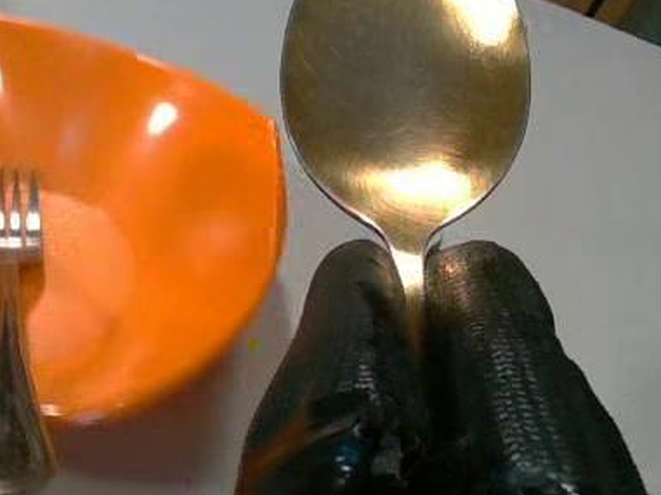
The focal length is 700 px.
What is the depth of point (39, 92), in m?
0.299
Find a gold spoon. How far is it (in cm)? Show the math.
Location: (405, 63)
Endpoints: (283, 51), (511, 161)
Apparent size = √((511 - 283)² + (161 - 51)²) = 253 px
Physical size ≈ 4.3 cm
Distance from the camera = focal length · physical size / apparent size = 700 · 4.3 / 253 = 11.9 cm
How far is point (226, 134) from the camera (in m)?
0.293
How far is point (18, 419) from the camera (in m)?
0.174
